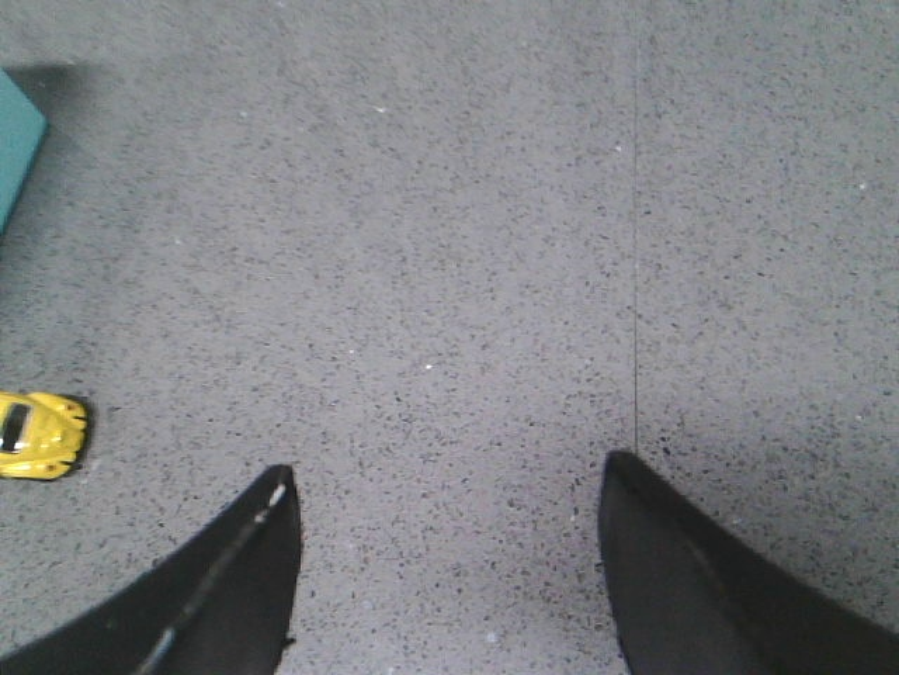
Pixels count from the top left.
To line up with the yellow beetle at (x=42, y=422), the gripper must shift left.
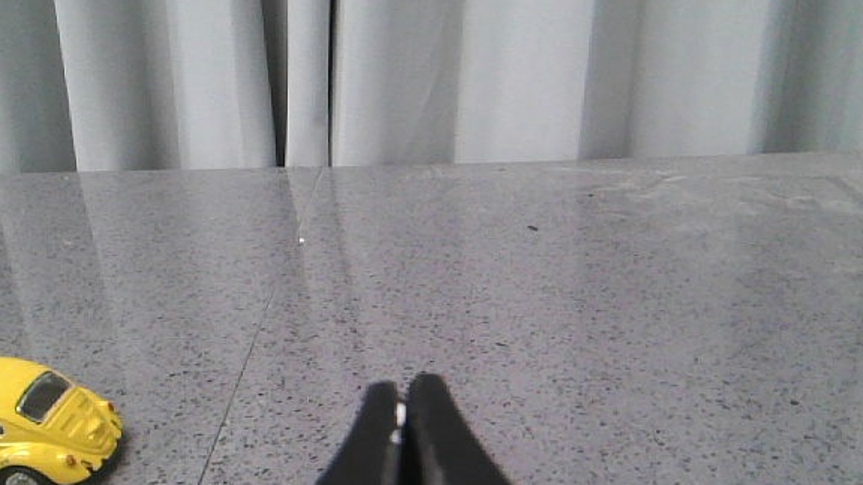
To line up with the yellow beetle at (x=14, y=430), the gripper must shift left.
